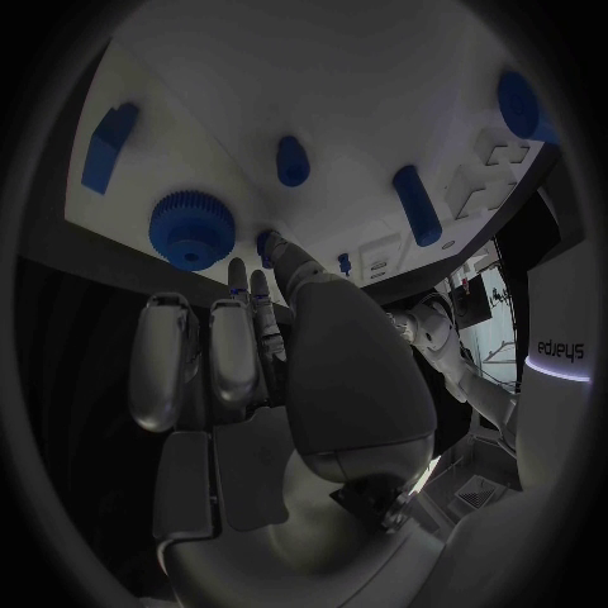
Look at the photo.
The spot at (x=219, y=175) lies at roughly three inches from the camera.
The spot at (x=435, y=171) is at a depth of three inches.
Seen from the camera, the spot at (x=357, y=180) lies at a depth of three inches.
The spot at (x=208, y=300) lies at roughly ten inches from the camera.
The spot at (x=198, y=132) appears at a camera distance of two inches.
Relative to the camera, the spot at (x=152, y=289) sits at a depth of seven inches.
